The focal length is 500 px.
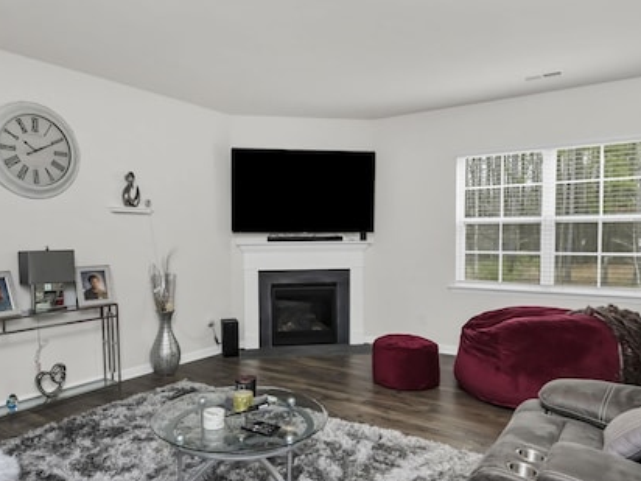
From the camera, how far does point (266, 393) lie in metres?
2.78

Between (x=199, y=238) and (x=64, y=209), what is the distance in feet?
4.88

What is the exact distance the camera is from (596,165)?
471cm

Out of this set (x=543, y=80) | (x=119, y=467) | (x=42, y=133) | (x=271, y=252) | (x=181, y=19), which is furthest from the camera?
(x=271, y=252)

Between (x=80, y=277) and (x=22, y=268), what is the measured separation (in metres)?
0.49

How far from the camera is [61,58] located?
11.9 ft

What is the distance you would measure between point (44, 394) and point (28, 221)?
1.31 m

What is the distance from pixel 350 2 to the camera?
114 inches

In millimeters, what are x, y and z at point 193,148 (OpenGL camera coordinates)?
(-1298, 926, -5019)

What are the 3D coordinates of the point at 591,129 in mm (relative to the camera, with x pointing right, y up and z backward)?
(2416, 978, -4652)

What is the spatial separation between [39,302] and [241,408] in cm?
203

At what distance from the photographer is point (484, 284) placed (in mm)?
5131

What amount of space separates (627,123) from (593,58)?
0.92 meters

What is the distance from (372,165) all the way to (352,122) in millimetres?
567

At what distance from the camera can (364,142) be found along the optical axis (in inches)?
226

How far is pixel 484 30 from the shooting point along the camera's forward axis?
11.0ft

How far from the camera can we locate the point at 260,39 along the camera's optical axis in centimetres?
340

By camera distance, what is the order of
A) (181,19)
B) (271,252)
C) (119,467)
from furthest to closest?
(271,252), (181,19), (119,467)

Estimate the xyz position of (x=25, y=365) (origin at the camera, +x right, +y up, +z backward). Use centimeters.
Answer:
(-223, -94, -357)

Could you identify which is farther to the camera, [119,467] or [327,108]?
[327,108]

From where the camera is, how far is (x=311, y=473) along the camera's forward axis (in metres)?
2.50

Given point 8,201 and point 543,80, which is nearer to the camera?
point 8,201

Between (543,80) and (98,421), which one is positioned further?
(543,80)
